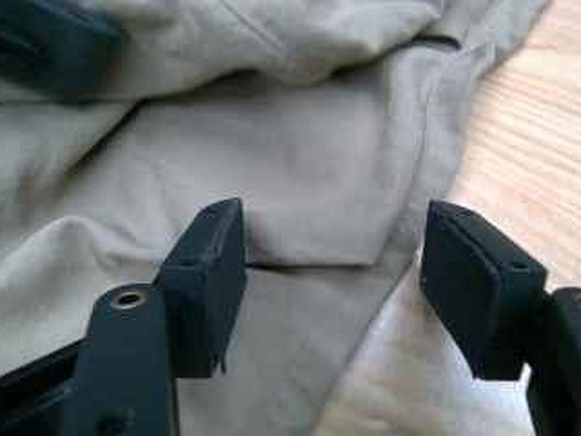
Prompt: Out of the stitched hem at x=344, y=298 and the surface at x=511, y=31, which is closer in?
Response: stitched hem at x=344, y=298

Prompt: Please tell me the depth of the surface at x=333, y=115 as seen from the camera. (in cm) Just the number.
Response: 12

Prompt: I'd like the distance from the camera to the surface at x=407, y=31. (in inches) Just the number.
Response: 5

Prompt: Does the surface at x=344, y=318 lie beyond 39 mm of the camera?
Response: Yep

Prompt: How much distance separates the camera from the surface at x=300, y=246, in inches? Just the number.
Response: 4

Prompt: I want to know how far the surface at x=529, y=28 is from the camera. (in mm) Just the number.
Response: 154

